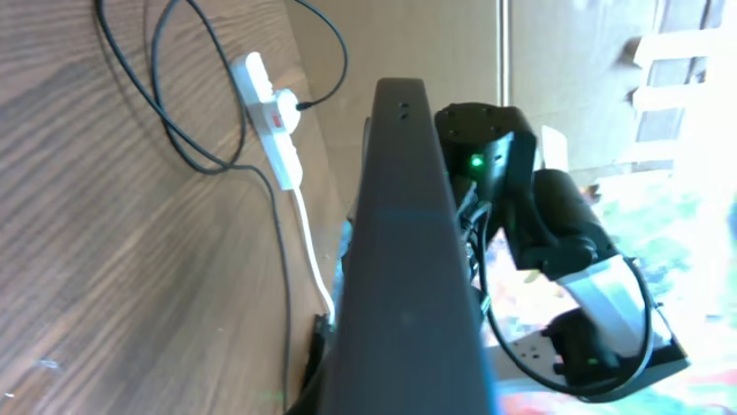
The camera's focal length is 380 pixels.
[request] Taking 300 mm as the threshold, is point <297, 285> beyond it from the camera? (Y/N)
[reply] Y
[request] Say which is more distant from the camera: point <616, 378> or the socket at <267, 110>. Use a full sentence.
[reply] Of point <616, 378> and the socket at <267, 110>, the more distant from the viewpoint is the socket at <267, 110>.
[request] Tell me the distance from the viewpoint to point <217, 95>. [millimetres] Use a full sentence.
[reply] In this image, the depth of point <217, 95> is roughly 434 mm.
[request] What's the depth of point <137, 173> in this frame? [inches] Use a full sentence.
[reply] Point <137, 173> appears at a camera distance of 11.6 in.
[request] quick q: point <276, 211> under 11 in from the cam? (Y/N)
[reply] N
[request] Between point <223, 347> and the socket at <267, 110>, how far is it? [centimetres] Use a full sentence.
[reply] Point <223, 347> lies at a distance from the socket at <267, 110> of about 30.0 cm.
